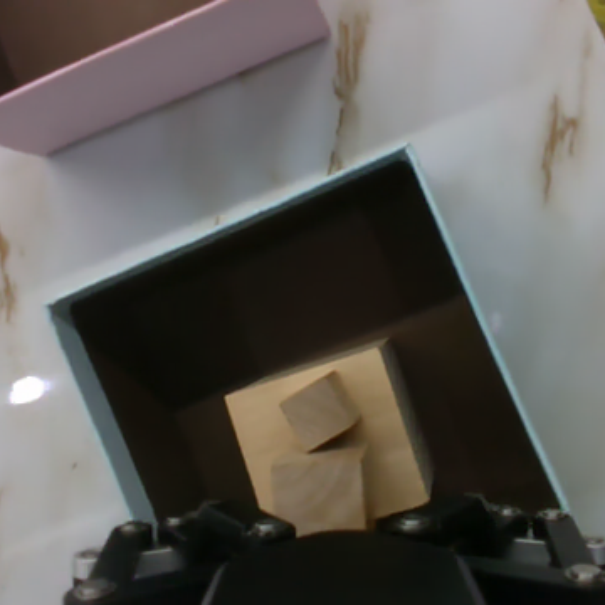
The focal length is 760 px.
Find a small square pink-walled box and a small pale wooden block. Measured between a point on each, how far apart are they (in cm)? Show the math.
Small square pink-walled box: pixel (101, 68), depth ≈ 27.7 cm
Small pale wooden block: pixel (318, 479), depth ≈ 24.7 cm
Offset in the image plane ≈ 16.3 cm
Depth offset = 27.7 - 24.7 = 3.0 cm
Total distance = sqrt(offset in the image plane^2 + depth offset^2) = sqrt(16.3^2 + 3.0^2) = 16.6 cm
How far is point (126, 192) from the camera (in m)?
0.342
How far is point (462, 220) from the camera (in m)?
0.325
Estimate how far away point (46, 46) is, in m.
0.344
